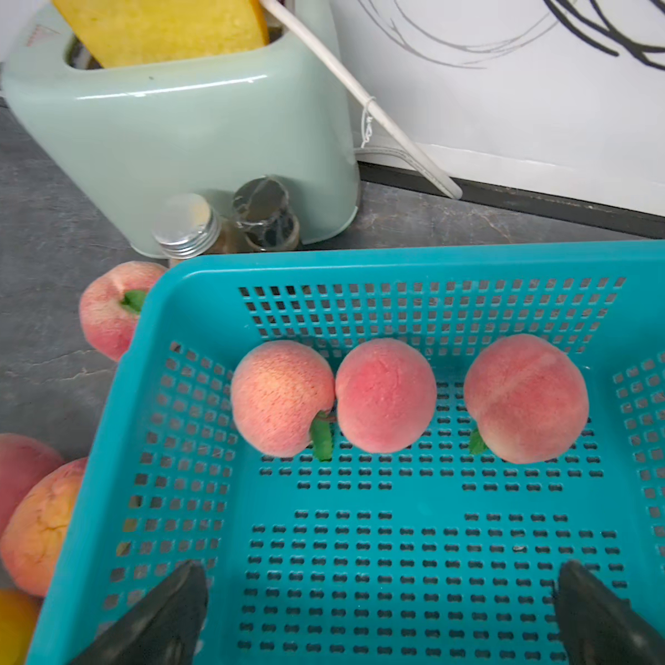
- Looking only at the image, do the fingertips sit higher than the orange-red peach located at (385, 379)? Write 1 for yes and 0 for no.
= 0
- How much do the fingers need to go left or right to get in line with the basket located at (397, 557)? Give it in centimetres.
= 1.0 to the right
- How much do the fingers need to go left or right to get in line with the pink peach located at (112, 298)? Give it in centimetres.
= 20.5 to the left
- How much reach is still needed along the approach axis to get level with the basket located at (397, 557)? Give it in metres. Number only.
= 0.100
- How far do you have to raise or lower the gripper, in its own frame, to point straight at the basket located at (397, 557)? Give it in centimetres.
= 15.5 down
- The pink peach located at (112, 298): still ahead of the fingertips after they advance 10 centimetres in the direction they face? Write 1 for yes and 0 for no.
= 1
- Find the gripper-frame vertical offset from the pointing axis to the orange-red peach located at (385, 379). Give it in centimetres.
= 4.1 down
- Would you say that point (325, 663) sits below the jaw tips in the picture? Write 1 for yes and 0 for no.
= 1
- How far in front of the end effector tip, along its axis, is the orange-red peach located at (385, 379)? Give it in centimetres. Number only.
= 13.2
